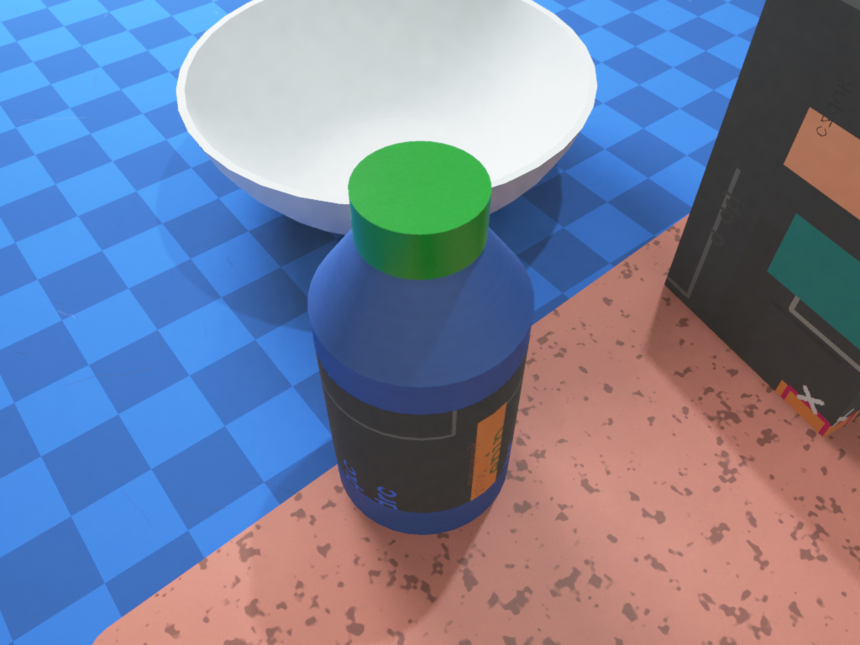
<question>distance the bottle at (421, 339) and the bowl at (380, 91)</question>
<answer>23.0 cm</answer>
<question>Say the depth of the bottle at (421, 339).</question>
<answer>16.0 cm</answer>
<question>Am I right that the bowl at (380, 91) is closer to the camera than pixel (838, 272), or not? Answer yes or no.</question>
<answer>no</answer>
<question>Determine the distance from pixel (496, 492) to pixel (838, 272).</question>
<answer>11.8 cm</answer>
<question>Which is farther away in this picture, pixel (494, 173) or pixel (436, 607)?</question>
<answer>pixel (494, 173)</answer>
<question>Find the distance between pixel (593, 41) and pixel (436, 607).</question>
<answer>31.6 cm</answer>
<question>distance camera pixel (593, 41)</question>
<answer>40.4 cm</answer>
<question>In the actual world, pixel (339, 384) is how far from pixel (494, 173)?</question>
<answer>17.3 cm</answer>
